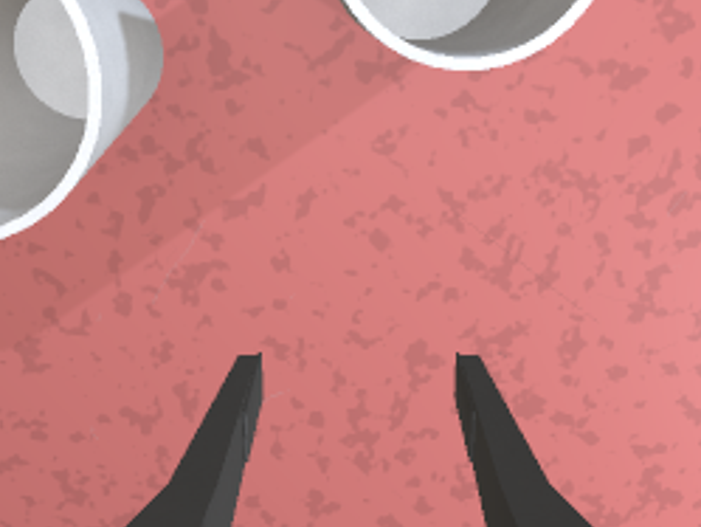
- point <195, 224> z-depth: 0.27m
- distance point <195, 224> to point <584, 198>: 0.16m
- point <584, 198> z distance from camera: 0.26m
- nearer of point <175, 384> and point <657, 88>: point <657, 88>
- point <623, 119>-point <164, 460> closer to camera: point <623, 119>
- depth to point <364, 277>: 0.28m
- point <623, 119>–point <364, 277> distance: 0.12m
